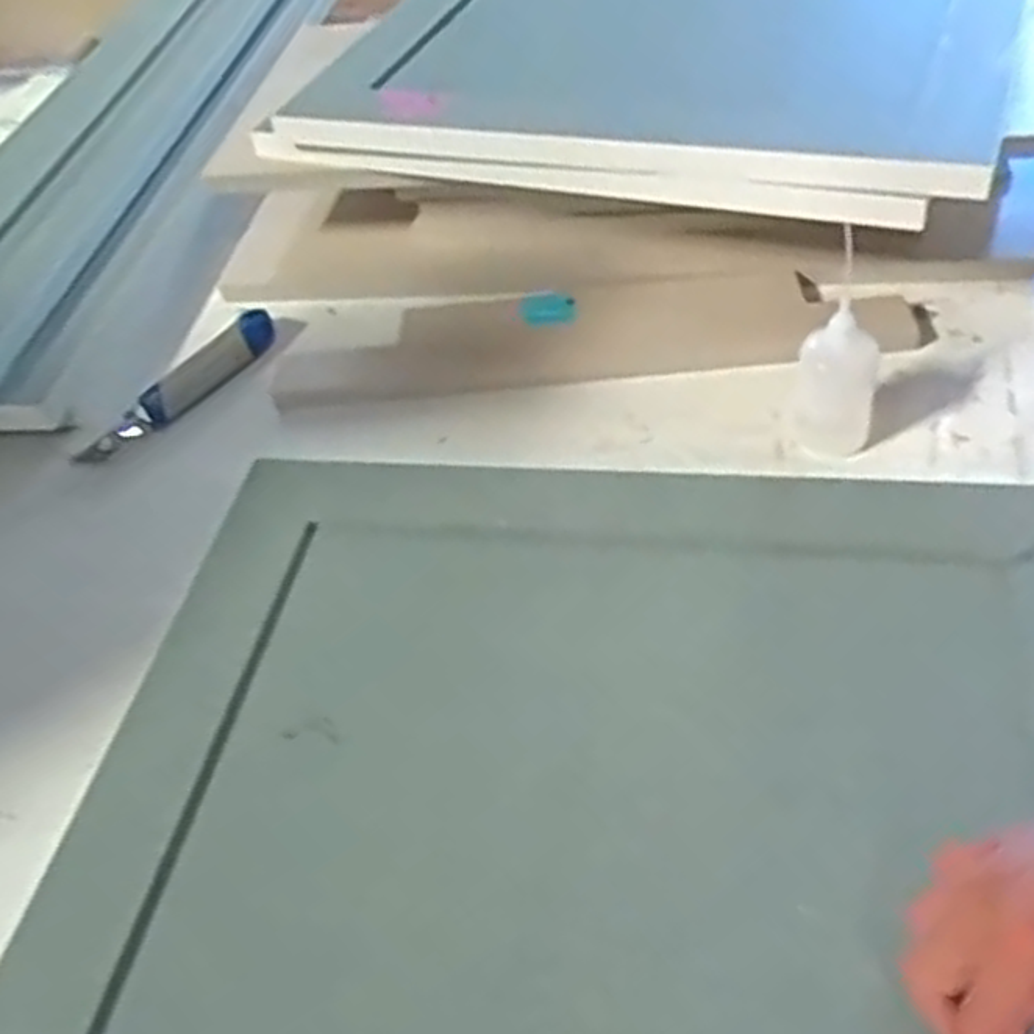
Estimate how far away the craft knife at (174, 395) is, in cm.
83.6
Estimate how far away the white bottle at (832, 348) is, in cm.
70.5
